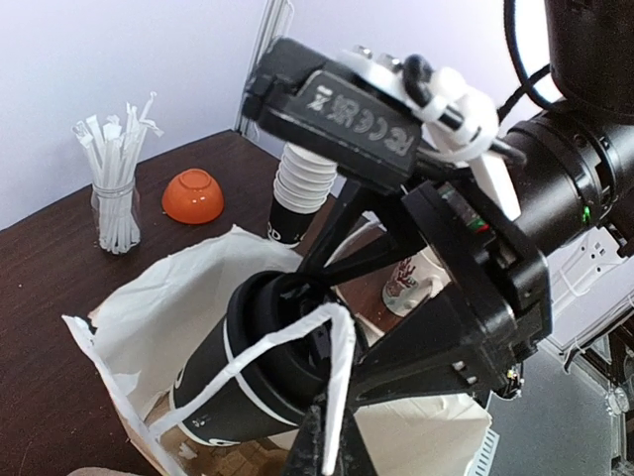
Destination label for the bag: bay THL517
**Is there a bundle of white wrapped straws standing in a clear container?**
Yes, there is.

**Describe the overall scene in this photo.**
A black robot gripper reaches into an open paper bag that holds a black and white cup. Behind it, a dark wooden table holds wrapped straws in a clear container, an upturned orange bowl, a stack of cups and a decorated mug. A pale wall stands in the background.

**depth from camera for the spot at (x=484, y=331)
Answer in m. Digits only.**
0.085

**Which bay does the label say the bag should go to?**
The bag should go to bay THL517.

**In terms of distance from the camera, does the cup at (x=248, y=371) exceed the spot at (x=413, y=326)?**
yes

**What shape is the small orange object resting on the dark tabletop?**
A rounded dome

